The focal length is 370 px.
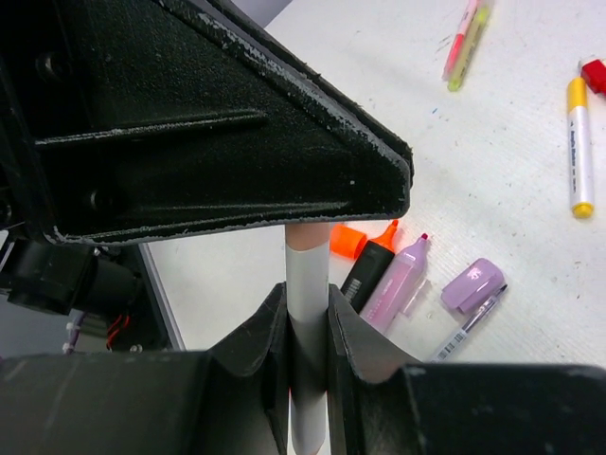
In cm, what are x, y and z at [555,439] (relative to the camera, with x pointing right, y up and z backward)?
(2.0, -1.7, -3.0)

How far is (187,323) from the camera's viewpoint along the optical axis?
0.400 metres

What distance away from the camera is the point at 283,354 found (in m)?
0.090

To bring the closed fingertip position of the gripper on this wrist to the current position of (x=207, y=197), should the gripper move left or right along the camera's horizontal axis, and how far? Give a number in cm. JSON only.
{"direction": "left", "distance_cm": 2.2}

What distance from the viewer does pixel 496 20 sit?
372 millimetres

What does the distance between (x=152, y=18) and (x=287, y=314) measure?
79mm

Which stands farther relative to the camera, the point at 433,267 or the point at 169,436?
the point at 433,267

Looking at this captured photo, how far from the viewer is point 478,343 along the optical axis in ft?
0.858

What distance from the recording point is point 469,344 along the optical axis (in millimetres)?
264

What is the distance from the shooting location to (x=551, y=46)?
331mm

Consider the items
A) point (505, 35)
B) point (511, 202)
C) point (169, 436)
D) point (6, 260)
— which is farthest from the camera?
point (505, 35)

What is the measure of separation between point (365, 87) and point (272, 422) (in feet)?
1.346

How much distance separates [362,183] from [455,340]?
222mm

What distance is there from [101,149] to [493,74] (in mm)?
368

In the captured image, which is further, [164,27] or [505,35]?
[505,35]

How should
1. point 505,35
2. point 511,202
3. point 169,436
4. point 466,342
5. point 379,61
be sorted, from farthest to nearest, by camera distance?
point 379,61
point 505,35
point 511,202
point 466,342
point 169,436

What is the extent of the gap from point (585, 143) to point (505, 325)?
0.489ft

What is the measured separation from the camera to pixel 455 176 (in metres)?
0.322

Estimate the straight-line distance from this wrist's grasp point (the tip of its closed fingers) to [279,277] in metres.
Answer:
0.221

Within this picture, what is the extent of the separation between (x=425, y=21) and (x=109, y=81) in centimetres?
43.6

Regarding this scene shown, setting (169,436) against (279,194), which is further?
(279,194)

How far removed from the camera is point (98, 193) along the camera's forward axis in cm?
8.5

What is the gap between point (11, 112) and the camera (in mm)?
72

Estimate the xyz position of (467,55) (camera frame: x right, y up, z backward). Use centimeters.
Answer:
(15.3, 17.4, -36.0)

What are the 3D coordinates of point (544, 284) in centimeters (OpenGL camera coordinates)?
(16.3, -3.6, -25.7)

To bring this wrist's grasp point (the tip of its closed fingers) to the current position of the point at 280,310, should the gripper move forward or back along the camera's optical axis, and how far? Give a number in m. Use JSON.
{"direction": "back", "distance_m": 0.040}

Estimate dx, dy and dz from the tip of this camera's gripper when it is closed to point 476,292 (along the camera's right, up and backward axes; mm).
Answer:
(119, -24, -113)
